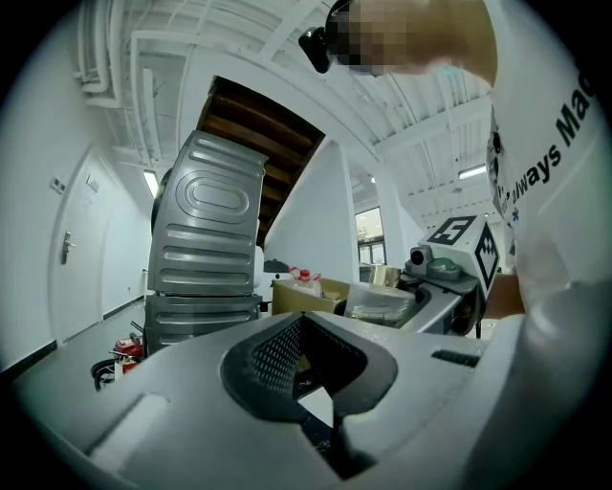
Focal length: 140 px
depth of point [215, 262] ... 0.576 meters
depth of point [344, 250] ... 1.260 meters
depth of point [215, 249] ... 0.585 meters
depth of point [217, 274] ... 0.574 meters
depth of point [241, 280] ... 0.641 meters
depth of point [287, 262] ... 1.918 meters
